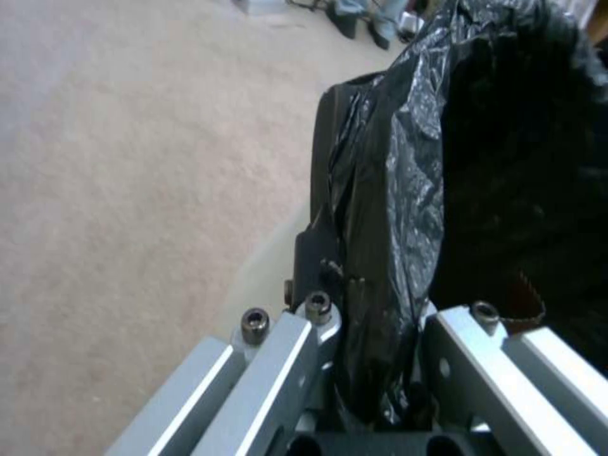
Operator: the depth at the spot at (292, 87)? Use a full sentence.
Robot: The depth at the spot at (292, 87) is 111.7 cm.
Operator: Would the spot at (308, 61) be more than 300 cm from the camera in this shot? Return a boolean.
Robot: False
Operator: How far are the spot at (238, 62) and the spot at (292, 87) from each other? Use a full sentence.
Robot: The spot at (238, 62) and the spot at (292, 87) sit about 19.8 cm from each other.
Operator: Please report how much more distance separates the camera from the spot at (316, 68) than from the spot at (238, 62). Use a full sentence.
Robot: With the spot at (238, 62) set to zero depth, the spot at (316, 68) sits at 21.4 cm.
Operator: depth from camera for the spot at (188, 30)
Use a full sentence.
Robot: Looking through the camera, the spot at (188, 30) is about 107.4 cm away.
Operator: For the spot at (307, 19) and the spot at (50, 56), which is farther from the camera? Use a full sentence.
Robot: In this photo, of the spot at (307, 19) and the spot at (50, 56), the more distant one is the spot at (307, 19).
